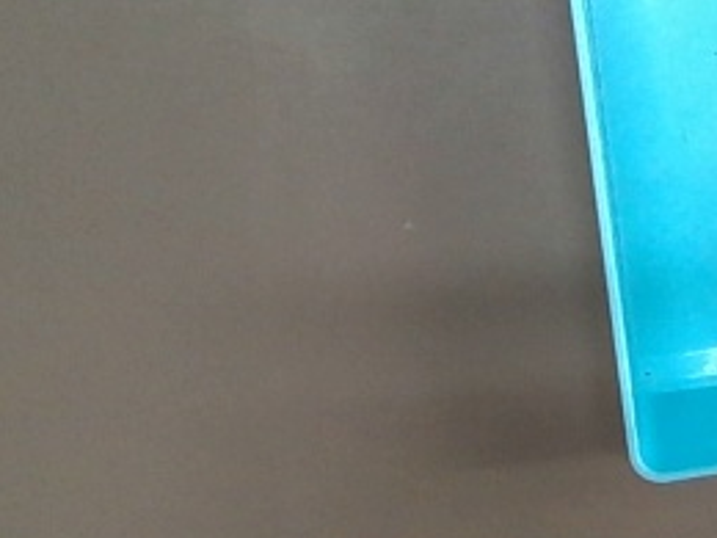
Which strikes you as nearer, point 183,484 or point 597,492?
point 597,492

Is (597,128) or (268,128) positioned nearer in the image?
(597,128)

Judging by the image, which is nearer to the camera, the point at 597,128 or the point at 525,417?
the point at 597,128

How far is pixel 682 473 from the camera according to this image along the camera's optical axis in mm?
472

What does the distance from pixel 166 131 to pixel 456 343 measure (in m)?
0.189

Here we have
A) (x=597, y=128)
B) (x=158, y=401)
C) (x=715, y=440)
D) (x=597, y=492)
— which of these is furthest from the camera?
(x=158, y=401)

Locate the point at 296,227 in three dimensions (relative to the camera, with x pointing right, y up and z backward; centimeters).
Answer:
(-3.1, 2.2, -58.5)

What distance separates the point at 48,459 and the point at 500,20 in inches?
13.60

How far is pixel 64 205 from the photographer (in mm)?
607

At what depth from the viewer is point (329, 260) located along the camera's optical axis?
584 mm

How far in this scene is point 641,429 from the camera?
514 mm

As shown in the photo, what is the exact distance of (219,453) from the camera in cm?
61.6

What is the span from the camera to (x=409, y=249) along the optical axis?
57.5 cm

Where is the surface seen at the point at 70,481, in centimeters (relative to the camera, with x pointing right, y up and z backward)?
(-15.4, -11.6, -63.6)

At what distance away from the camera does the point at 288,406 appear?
603 millimetres

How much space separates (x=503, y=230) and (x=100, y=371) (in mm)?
233

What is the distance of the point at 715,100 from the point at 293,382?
0.272 meters

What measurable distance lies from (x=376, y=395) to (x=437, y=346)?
0.043m

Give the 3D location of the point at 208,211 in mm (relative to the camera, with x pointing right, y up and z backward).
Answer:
(-77, 31, -593)

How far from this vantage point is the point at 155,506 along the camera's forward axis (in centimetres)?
62.9

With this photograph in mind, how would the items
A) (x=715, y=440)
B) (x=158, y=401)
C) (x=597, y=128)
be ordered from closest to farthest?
1. (x=597, y=128)
2. (x=715, y=440)
3. (x=158, y=401)

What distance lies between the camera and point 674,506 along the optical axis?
1.872 ft

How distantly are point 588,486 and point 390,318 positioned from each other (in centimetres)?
14.2
